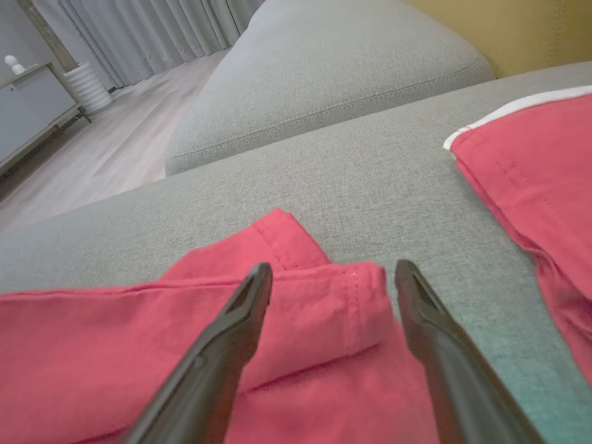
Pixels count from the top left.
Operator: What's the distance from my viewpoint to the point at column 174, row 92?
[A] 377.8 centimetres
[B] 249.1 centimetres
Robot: [B]
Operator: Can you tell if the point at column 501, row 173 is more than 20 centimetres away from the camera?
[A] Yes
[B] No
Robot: [B]
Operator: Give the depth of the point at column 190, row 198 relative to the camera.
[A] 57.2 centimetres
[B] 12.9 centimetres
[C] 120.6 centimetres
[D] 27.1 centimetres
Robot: [D]
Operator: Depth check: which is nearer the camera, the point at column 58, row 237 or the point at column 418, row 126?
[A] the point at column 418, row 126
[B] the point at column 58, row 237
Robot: [A]
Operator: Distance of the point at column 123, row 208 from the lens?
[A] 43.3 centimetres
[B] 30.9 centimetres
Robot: [B]
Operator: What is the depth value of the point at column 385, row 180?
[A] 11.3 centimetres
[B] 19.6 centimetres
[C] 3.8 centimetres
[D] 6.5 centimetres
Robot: [B]
